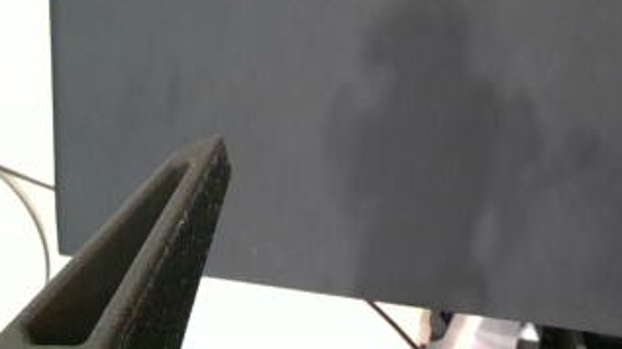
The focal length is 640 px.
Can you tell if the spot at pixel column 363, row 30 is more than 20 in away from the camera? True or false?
false
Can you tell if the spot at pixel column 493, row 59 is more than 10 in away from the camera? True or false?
true
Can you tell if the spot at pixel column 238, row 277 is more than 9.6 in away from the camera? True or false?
true
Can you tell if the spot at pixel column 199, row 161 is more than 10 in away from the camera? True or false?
false
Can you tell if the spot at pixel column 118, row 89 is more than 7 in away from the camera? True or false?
true
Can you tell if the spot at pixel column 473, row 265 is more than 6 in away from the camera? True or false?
true
